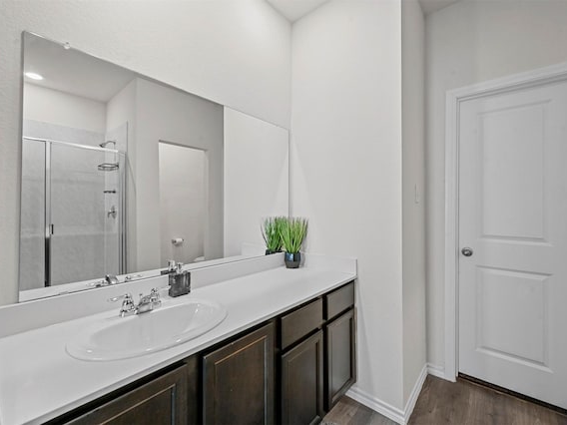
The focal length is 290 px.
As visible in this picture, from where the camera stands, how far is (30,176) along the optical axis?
112 cm

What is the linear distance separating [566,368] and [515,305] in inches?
16.2

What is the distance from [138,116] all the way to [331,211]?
129cm

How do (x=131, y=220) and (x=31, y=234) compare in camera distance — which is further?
(x=131, y=220)

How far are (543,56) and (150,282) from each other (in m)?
2.62

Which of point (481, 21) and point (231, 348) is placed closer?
point (231, 348)

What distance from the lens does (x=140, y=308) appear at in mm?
1183

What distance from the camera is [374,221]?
5.93ft

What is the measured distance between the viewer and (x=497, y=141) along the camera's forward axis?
1.95 m

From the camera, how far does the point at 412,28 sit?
1.92 metres

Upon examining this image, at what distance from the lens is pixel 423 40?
219 cm

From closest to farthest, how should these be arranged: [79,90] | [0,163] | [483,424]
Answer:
[0,163], [79,90], [483,424]

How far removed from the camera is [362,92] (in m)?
1.88

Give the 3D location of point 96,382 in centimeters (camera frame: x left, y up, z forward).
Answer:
(46, -42, 73)

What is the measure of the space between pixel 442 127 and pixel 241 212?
1631 mm

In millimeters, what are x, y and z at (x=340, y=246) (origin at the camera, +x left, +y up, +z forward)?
(-399, -238, 1978)

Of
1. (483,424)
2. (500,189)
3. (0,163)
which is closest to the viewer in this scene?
(0,163)

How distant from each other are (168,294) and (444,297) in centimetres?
190

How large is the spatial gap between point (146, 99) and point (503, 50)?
226 cm

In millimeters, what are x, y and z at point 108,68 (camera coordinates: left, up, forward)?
(778, 643, 1314)

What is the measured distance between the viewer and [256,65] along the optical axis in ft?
6.59

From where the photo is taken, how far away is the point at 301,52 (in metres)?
2.24
